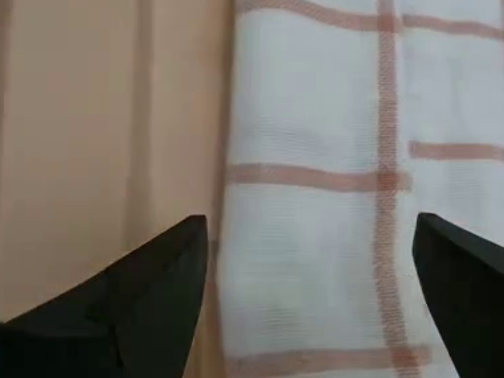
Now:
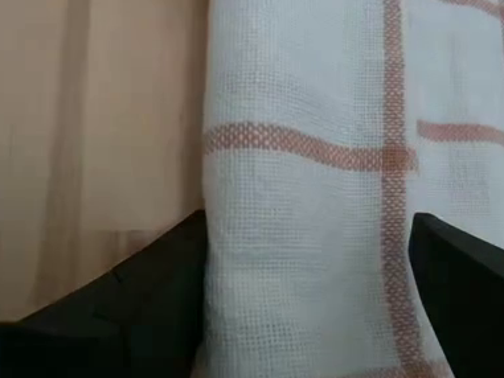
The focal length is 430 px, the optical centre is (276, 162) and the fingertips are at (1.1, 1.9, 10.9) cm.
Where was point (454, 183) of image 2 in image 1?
[450, 195]
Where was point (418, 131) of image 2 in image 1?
[414, 154]
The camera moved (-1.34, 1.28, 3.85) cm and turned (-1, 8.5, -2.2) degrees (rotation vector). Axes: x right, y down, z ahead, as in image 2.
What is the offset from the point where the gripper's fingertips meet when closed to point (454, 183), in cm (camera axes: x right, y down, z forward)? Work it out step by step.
Same point in image 1: (450, 195)
Lens distortion: small
Without the rotation = (450, 195) rotated by (1, -8.5, 2.2) degrees = (378, 191)
Shift in x = 378 − 454 = -76 px
Pixels from centre = 378 − 276 = 102 px
Depth = (focal length × move right − pixels from centre × move ahead) / shift = (430 × (-1.34) − 102 × 3.85) / (-76) = (-576.2 − 392.7) / (-76) = -968.9 / (-76) = 12.7 cm
Right of the camera = (x − centre x) × depth / focal length = (454 − 276) × 12.7 / 430 = 5.3 cm
Down from the camera = (y − centre y) × depth / focal length = (183 − 162) × 12.7 / 430 = 0.6 cm
Offset = (right, down, depth) − fingertips = (5.3, 0.6, 12.7) − (1.1, 1.9, 10.9) = (4.2, -1.3, 1.8) cm
Would the fingertips close on that exact spot? no
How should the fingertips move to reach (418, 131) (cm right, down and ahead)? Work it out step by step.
Same point in image 1: (414, 154)
Lens distortion: small
Without the rotation = (414, 154) rotated by (1, -8.5, 2.2) degrees = (347, 151)
Shift in x = 347 − 418 = -71 px
Pixels from centre = 347 − 276 = 71 px
Depth = (focal length × move right − pixels from centre × move ahead) / shift = (430 × (-1.34) − 71 × 3.85) / (-71) = (-576.2 − 273.35) / (-71) = -849.55 / (-71) = 12.0 cm
Right of the camera = (x − centre x) × depth / focal length = (418 − 276) × 12.0 / 430 = 4.0 cm
Down from the camera = (y − centre y) × depth / focal length = (131 − 162) × 12.0 / 430 = -0.9 cm
Offset = (right, down, depth) − fingertips = (4.0, -0.9, 12.0) − (1.1, 1.9, 10.9) = (2.9, -2.8, 1.1) cm
Would the fingertips close on that exact spot? no
